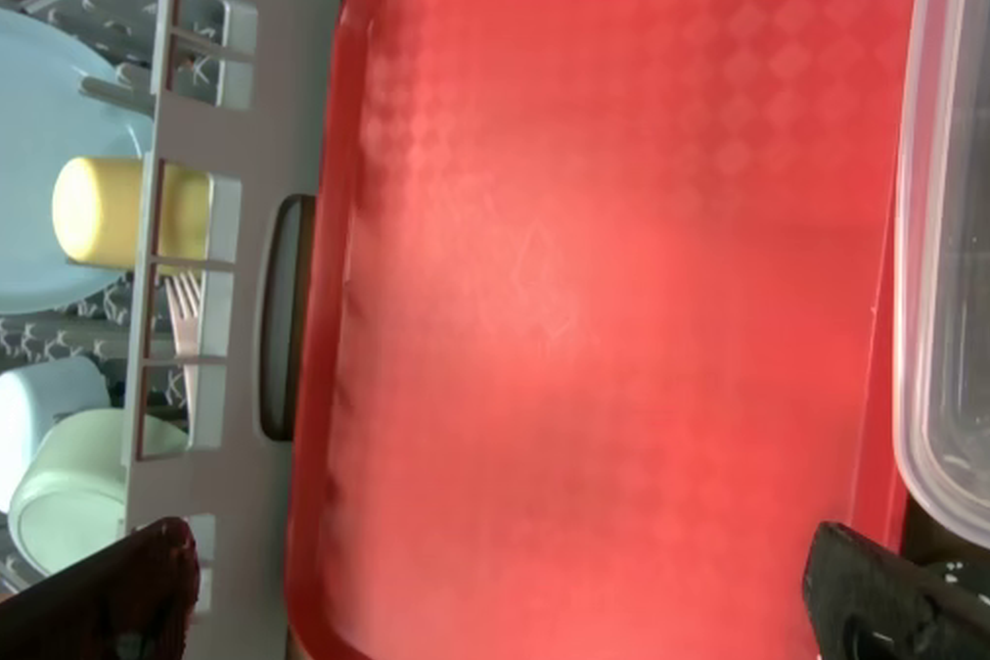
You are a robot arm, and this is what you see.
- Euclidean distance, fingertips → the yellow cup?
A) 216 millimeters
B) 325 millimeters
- B
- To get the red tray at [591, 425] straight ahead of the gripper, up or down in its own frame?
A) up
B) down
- B
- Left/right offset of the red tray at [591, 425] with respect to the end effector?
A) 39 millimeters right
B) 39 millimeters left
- A
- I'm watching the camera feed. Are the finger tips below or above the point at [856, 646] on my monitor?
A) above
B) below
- A
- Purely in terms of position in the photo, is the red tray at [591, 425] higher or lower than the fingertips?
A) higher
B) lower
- A
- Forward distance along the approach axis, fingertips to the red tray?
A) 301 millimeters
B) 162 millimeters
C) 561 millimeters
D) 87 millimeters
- B
